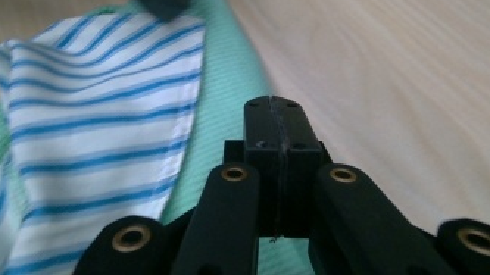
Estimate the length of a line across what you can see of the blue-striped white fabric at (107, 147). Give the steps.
Physical span ≈ 6.7 cm
Edge pixels: (11, 136), (183, 157)
Span in pixels = √((183 - 11)² + (157 - 136)²) = 173 px
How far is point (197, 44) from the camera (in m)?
0.172
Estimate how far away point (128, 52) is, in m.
0.177
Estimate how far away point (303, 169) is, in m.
0.074
